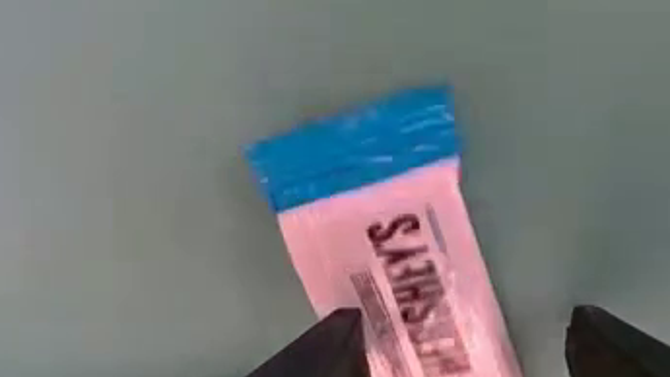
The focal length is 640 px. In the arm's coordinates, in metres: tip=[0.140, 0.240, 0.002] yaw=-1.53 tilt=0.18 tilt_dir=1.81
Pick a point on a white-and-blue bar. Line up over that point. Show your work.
White-and-blue bar: at (414, 354)
Going straight down, the gripper lands at: (488, 316)
Error right in the image ≈ -0.013 m
Error up in the image ≈ -0.009 m
Image right, in the arm's axes = (cos(yaw), sin(yaw)) = (cos(-1.53), sin(-1.53)) = (0.041, -0.999)
Image up, in the arm's axes = (-sin(yaw), cos(yaw)) = (0.999, 0.041)
Move = error right × image right + error up × image up = -0.013 × (0.041, -0.999) + (-0.009) × (0.999, 0.041) = (-0.010, 0.013) m
Target = tip + move = (0.140, 0.240) + (-0.010, 0.013) = (0.130, 0.253) m
Distance to move = √((-0.010)² + 0.013²) = 0.016 m
Lined up already (within 0.02 m)? 0.016 < 0.02, so yes
